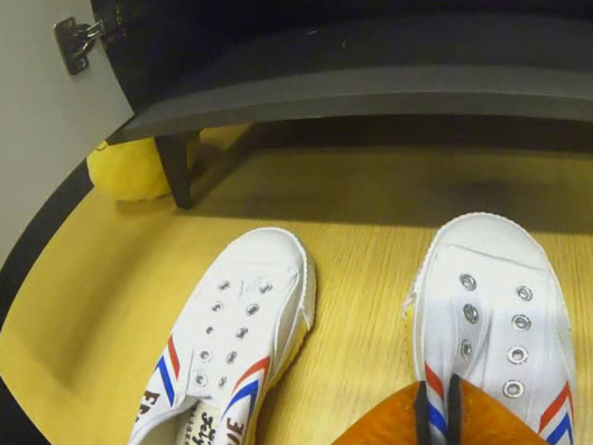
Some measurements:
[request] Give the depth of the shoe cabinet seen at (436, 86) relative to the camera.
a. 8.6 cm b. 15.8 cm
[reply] b
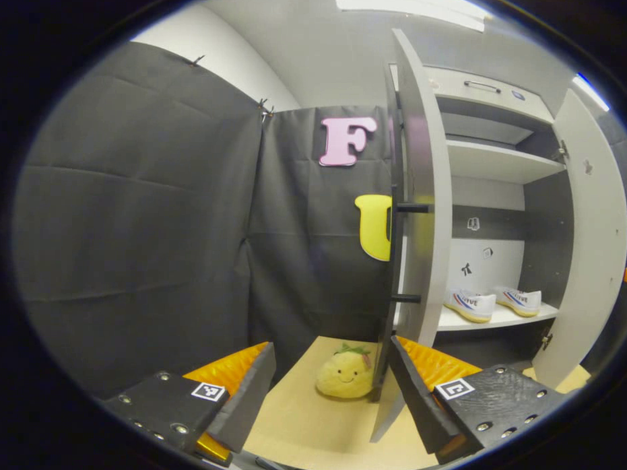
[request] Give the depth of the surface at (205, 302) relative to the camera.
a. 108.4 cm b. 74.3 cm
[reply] b
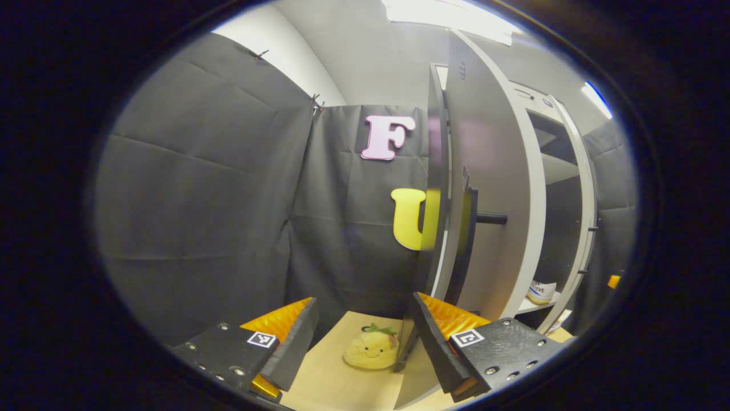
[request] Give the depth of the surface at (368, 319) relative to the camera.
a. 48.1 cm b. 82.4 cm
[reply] b
